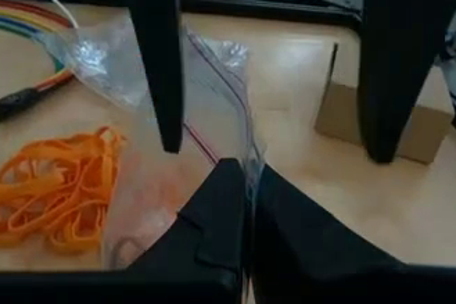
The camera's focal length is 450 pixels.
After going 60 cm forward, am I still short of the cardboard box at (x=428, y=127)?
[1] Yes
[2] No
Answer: [2] No
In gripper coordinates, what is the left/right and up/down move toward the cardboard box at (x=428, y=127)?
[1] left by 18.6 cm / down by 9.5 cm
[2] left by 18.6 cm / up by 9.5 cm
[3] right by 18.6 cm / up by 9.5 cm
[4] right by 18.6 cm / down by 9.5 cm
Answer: [4] right by 18.6 cm / down by 9.5 cm
